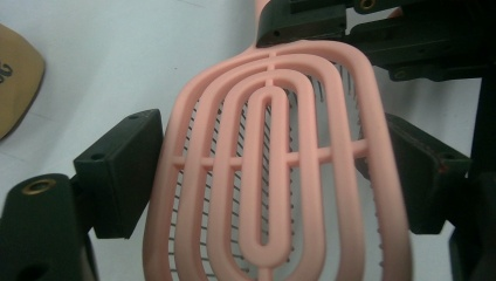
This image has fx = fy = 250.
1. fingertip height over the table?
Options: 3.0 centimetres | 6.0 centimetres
6.0 centimetres
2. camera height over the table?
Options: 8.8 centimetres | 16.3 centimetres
16.3 centimetres
